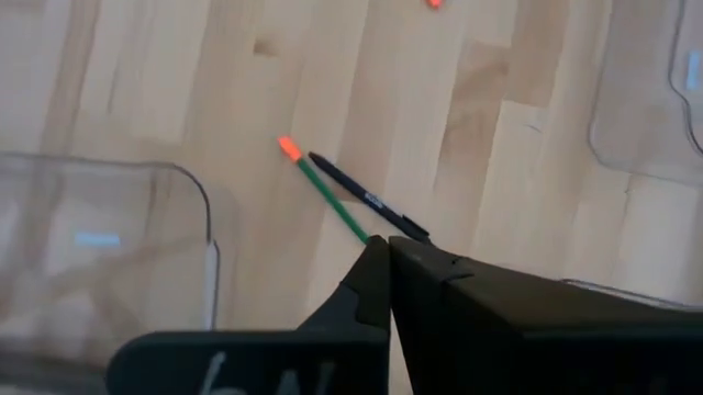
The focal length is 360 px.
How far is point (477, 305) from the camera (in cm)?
5.6
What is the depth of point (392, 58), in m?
0.34
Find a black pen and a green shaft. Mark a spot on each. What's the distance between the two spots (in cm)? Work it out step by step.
Black pen: at (401, 221), depth ≈ 32.7 cm
Green shaft: at (331, 198), depth ≈ 32.9 cm
Difference in the image plane ≈ 6.7 cm
Depth difference = 32.9 - 32.7 = 0.2 cm
Total distance = sqrt(difference in the image plane^2 + depth difference^2) = sqrt(6.7^2 + 0.2^2) = 6.7 cm
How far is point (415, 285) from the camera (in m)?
0.08
